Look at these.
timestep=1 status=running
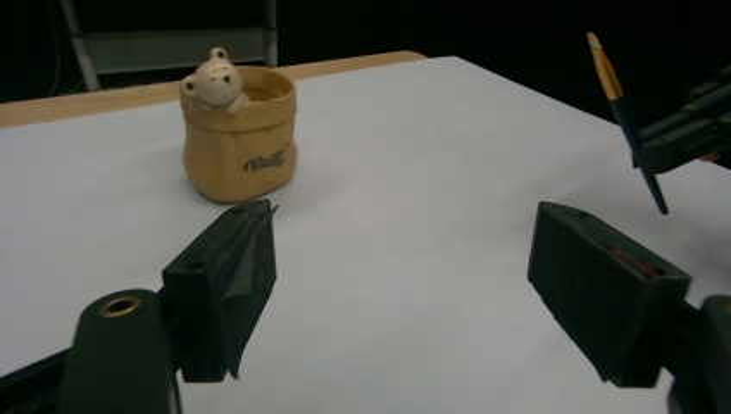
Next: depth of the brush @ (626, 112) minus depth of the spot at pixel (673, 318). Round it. The brush @ (626, 112) is 6 inches farther back.
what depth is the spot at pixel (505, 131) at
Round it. The spot at pixel (505, 131) sits about 18 inches away.
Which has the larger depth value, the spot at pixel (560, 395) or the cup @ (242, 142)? The cup @ (242, 142) lies farther out.
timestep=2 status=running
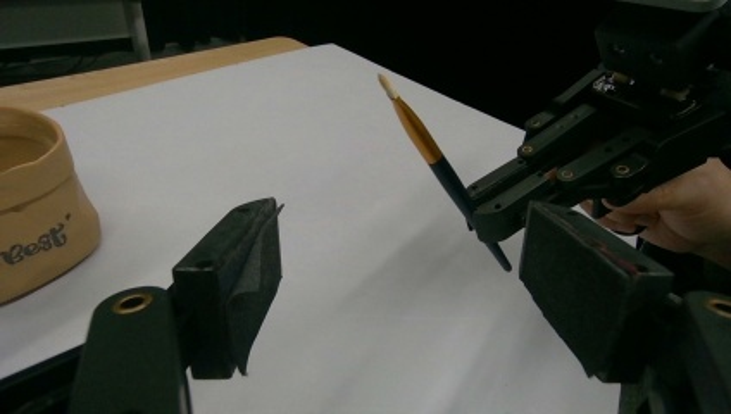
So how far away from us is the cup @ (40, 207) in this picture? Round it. That's 7 inches.
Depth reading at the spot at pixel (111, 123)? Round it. About 13 inches from the camera.
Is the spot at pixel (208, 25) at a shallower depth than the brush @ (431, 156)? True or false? false
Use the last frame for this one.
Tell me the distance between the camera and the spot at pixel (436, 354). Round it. Estimated at 9 inches.
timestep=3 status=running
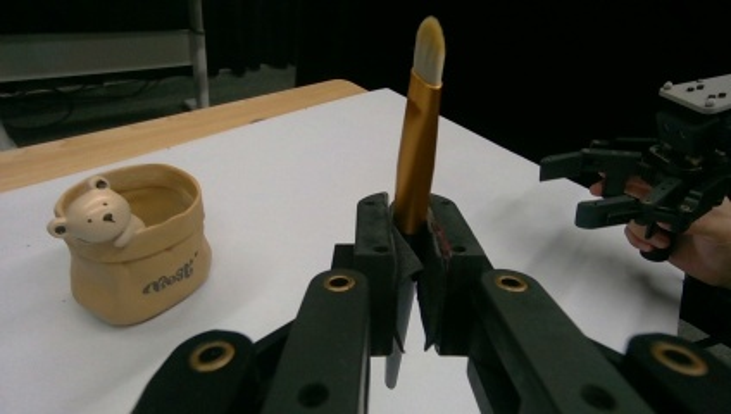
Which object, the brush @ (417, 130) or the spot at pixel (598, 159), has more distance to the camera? I think the spot at pixel (598, 159).
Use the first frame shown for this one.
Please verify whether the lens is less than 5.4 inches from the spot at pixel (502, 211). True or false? false
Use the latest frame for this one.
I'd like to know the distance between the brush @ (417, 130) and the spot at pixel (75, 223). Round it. roughly 7 inches
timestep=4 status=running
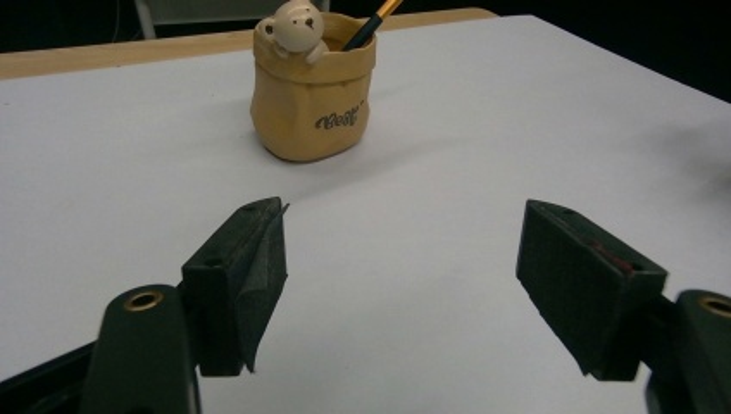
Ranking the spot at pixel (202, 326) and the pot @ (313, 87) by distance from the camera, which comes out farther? The pot @ (313, 87) is further away.
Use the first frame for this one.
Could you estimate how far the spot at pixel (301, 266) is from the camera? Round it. Estimated at 10 inches.
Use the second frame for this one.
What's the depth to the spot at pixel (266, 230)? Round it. Its depth is about 3 inches.
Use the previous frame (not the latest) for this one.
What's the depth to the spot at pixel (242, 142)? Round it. Close to 17 inches.
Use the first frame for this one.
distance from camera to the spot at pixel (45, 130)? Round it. Approximately 13 inches.
